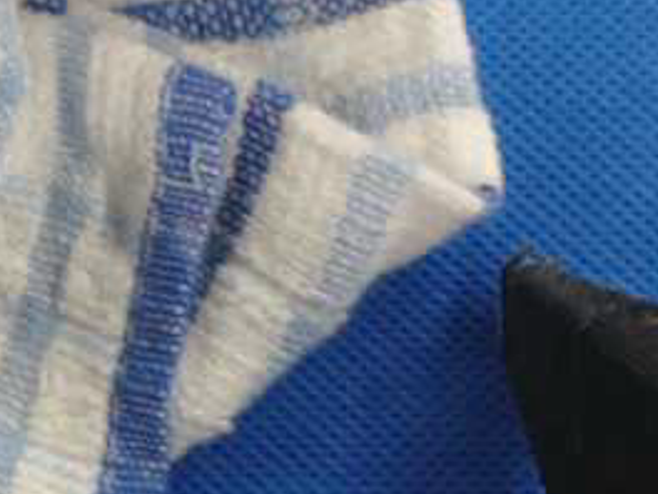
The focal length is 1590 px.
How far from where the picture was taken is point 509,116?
0.172 m

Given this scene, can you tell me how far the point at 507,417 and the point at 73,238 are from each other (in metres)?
0.049

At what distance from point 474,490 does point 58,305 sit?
0.153 feet

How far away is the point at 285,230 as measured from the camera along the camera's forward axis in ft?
0.508

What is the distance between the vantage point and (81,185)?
159 mm

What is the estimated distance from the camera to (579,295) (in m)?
0.147

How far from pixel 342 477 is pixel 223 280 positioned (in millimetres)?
25

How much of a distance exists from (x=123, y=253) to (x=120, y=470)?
0.86 inches

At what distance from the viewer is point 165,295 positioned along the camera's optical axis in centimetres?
15.8

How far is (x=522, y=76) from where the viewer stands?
173 mm

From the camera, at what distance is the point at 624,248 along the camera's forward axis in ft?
0.557

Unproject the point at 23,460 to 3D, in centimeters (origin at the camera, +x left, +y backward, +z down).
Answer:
(3.0, -15.7, 2.1)

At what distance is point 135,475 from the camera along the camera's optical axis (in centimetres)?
15.8

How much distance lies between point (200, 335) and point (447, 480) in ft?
0.098

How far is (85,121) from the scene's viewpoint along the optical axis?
6.22 inches

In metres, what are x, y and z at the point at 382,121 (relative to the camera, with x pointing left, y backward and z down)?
(-0.005, -0.157, -0.012)

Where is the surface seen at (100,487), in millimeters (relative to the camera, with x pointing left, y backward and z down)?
(23, -158, 24)
